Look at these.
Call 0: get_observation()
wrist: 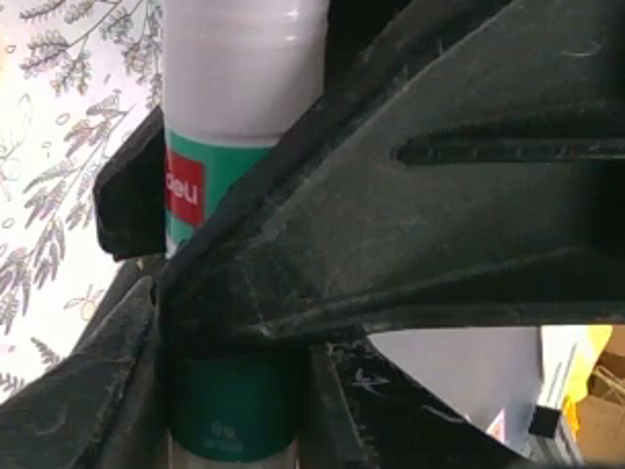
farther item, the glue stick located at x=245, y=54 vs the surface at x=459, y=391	surface at x=459, y=391
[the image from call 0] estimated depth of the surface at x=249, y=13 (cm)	9.5
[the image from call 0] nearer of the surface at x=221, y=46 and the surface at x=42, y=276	surface at x=221, y=46
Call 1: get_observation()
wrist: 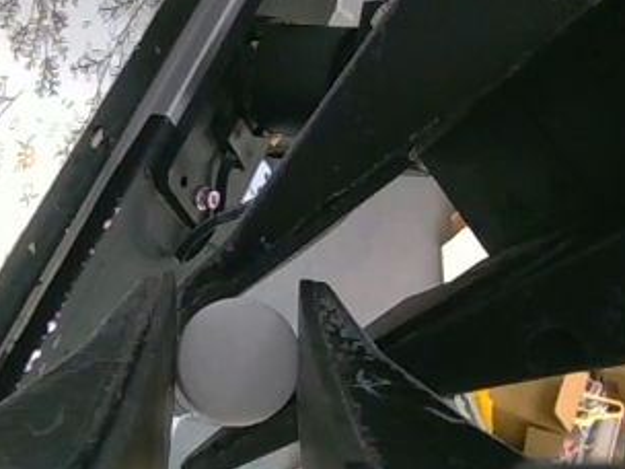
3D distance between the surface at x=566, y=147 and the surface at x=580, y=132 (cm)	0.5
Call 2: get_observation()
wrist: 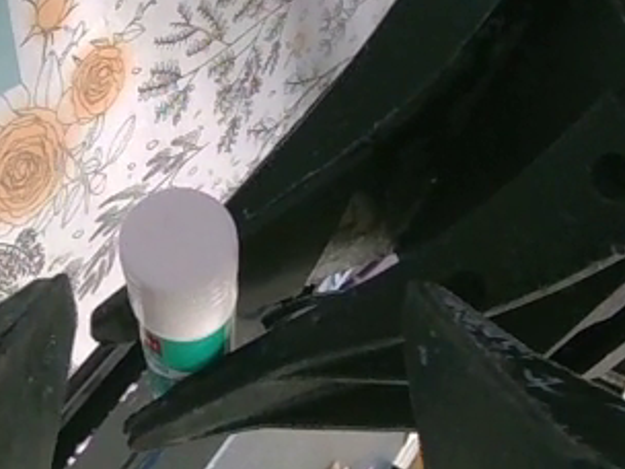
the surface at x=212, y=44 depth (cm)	36.2
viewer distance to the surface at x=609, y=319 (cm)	17.4
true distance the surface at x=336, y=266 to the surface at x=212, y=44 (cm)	17.6
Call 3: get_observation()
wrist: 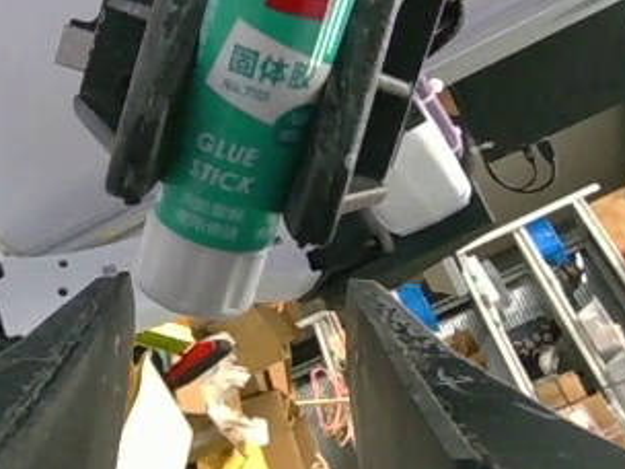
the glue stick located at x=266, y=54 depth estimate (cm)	11.6
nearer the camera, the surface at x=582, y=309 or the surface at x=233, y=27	surface at x=233, y=27
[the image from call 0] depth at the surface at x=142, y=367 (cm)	10.3
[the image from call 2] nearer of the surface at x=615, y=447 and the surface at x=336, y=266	surface at x=615, y=447
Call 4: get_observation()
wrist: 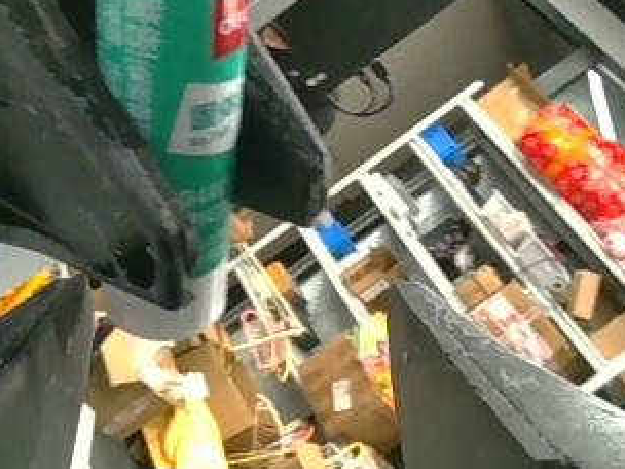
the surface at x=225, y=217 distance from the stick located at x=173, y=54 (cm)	2.8
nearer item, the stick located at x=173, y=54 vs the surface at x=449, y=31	stick located at x=173, y=54
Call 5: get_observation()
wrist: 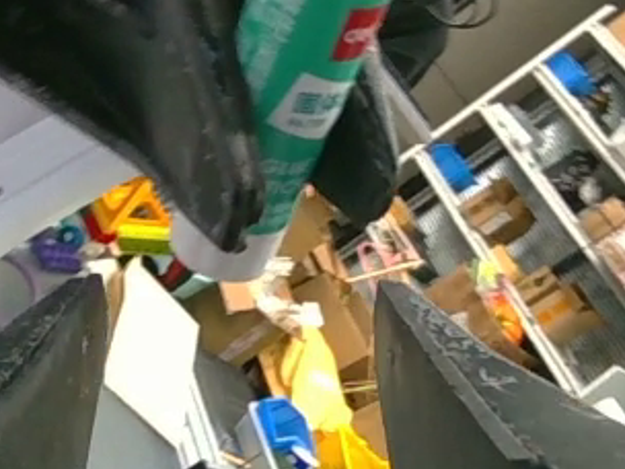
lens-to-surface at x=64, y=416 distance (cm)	11.0
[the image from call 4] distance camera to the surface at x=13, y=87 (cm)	11.8
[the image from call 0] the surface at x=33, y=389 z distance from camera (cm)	9.4
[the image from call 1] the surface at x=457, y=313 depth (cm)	13.7
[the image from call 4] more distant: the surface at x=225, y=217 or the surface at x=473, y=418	surface at x=225, y=217
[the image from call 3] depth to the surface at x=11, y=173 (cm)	83.1
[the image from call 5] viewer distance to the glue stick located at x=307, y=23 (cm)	12.4
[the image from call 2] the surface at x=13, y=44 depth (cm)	26.5
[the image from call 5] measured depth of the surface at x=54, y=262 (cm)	92.6
